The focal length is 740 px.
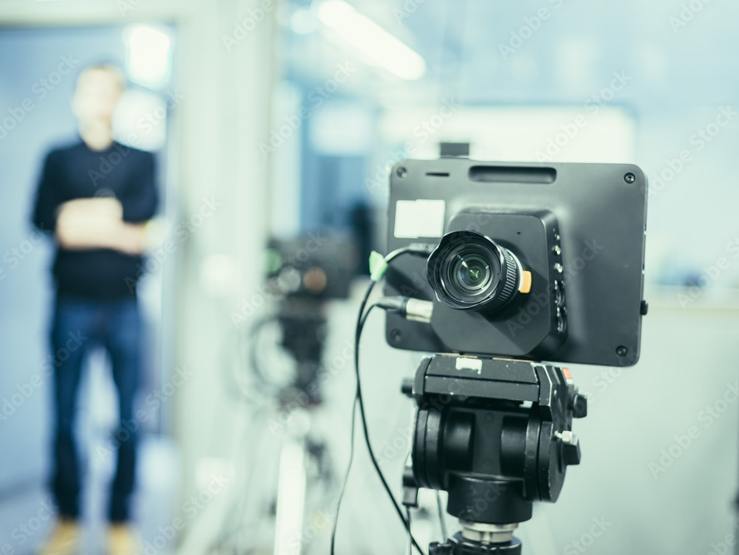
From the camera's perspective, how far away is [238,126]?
270 cm

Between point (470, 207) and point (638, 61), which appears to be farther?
point (638, 61)

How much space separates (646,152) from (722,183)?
292 mm

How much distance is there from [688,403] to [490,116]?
123cm

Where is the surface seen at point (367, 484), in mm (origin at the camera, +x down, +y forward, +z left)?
(709, 2534, 6)

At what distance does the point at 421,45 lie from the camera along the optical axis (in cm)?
294

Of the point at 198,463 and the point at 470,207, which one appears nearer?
the point at 470,207

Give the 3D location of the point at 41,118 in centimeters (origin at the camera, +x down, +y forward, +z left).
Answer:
(-70, 323, 145)

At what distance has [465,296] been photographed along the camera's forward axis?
0.95 metres

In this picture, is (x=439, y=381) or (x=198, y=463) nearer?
(x=439, y=381)

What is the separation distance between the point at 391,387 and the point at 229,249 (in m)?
0.78

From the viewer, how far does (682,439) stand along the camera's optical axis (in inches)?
93.8

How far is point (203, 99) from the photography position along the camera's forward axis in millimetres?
2696

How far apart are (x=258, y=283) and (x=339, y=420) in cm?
58

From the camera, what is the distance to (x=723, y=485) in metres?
2.39

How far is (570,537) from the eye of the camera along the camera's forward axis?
2455 mm

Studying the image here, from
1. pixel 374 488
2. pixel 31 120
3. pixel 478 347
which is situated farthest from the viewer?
pixel 31 120

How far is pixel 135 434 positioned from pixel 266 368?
0.51 meters

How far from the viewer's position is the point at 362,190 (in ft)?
9.63

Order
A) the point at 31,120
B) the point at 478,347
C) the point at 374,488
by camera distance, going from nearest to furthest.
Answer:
1. the point at 478,347
2. the point at 374,488
3. the point at 31,120

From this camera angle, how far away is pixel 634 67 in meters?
2.69

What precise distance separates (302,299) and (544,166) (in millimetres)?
1299

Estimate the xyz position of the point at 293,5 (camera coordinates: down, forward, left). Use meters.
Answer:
(-1.02, 2.77, 0.28)
